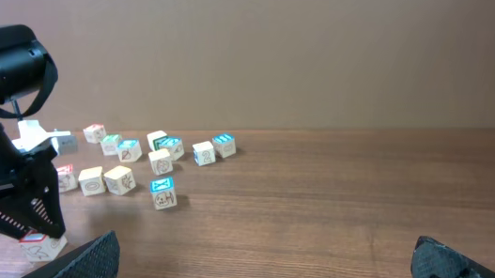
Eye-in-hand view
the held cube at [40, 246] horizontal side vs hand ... left
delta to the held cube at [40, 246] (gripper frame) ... 25.0 cm left; 17.5 cm down; 18.0 cm forward
